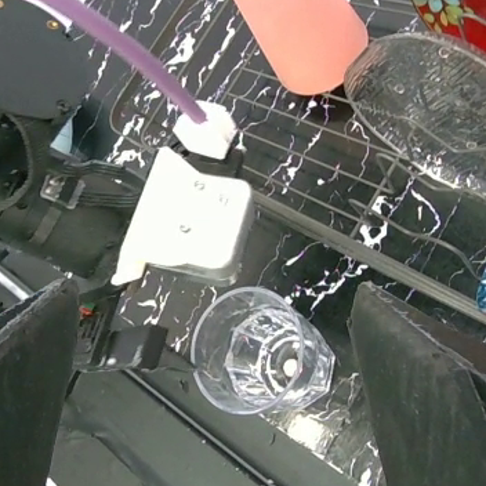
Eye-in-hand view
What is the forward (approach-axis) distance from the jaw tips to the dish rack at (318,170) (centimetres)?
26.4
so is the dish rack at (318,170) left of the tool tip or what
no
